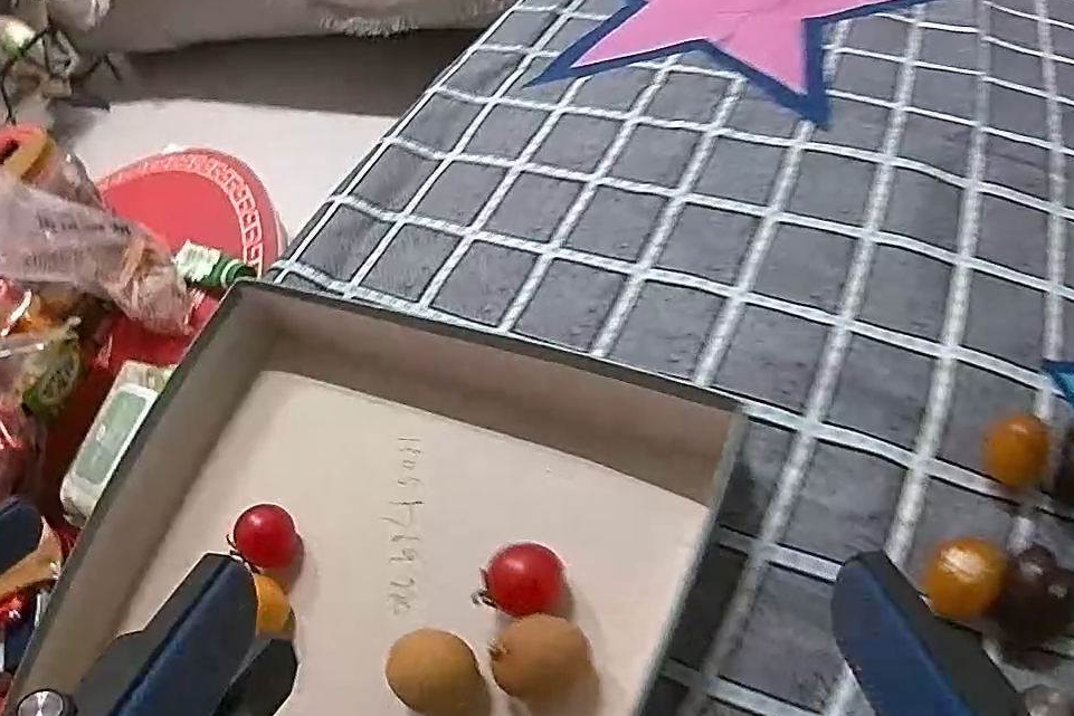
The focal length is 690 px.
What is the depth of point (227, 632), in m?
0.096
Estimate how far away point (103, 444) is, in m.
0.473
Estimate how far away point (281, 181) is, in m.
1.343
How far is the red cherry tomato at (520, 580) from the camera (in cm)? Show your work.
Real size ≈ 2.2 cm
Edges: (483, 580), (562, 580)
Size in pixels = 562 - 483 = 79 px
Distance = focal length * real size / size in pixels = 690 * 2.2 / 79 = 19.2 cm
